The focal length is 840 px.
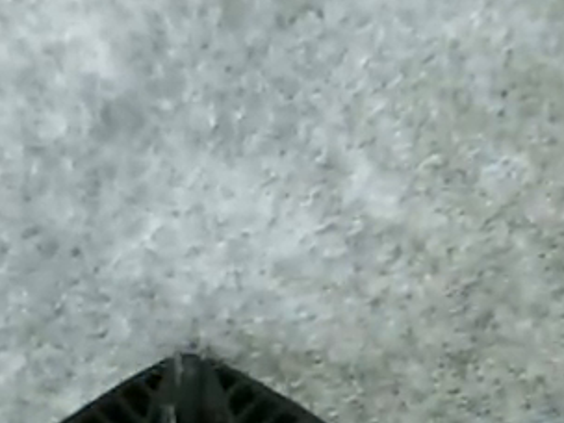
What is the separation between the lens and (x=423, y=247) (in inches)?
4.73

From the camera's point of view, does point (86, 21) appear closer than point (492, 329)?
Yes

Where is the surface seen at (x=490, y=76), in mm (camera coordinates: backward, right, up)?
(-116, 28, 18)

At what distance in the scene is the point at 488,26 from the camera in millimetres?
114

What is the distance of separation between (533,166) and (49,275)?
0.068 metres

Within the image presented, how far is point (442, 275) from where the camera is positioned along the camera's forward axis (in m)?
0.122

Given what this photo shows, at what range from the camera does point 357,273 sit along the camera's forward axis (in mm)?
119

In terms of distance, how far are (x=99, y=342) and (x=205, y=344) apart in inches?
0.58

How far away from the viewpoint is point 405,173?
117mm

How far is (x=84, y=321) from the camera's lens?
0.369 ft

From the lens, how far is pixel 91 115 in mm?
106

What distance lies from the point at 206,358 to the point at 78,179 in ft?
0.102

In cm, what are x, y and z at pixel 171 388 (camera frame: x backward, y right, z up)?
(-11.2, -1.5, -2.4)

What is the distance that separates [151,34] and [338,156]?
0.097 feet

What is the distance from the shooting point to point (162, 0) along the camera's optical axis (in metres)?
0.105

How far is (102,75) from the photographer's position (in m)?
0.105

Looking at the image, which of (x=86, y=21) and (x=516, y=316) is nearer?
(x=86, y=21)

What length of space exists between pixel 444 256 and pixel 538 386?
2.6 cm

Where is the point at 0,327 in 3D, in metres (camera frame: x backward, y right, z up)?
(-0.110, -0.037, -0.015)
